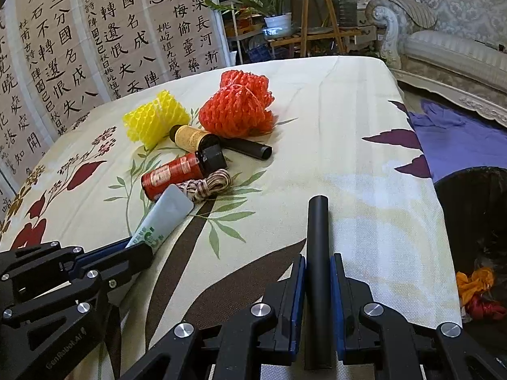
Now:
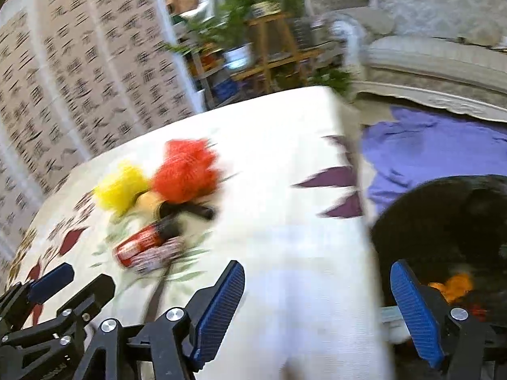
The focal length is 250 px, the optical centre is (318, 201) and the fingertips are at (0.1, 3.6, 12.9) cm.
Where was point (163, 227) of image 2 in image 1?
[205, 157]
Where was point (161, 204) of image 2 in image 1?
[203, 138]
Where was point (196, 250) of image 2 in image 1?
[244, 189]
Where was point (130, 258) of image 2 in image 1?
[159, 187]
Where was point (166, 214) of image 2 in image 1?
[210, 146]
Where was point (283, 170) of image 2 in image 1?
[348, 123]
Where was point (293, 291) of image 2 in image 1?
[366, 240]
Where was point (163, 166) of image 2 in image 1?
[215, 95]
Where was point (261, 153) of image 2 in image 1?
[321, 104]
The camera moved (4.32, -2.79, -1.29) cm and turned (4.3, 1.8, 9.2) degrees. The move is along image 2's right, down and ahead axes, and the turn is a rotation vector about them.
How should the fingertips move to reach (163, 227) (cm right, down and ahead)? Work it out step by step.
Same point in image 1: (205, 157)
Lens distortion: too large to triangulate
Depth by eye ≈ 18.7 cm
Right of the camera ≈ -13.6 cm
Down from the camera ≈ 2.2 cm
From the fingertips = (right, down, depth) - fingertips = (-13.6, 2.2, 18.7) - (0.1, 3.6, 12.9) = (-13.7, -1.4, 5.8) cm
Would the fingertips close on that exact spot? no
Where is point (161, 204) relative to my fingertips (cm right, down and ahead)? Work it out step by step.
Same point in image 1: (203, 138)
Lens distortion: too large to triangulate
Depth by eye ≈ 20.5 cm
Right of the camera ≈ -15.0 cm
Down from the camera ≈ 0.3 cm
From the fingertips = (right, down, depth) - fingertips = (-15.0, 0.3, 20.5) - (0.1, 3.6, 12.9) = (-15.1, -3.3, 7.6) cm
Would the fingertips close on that exact spot? no
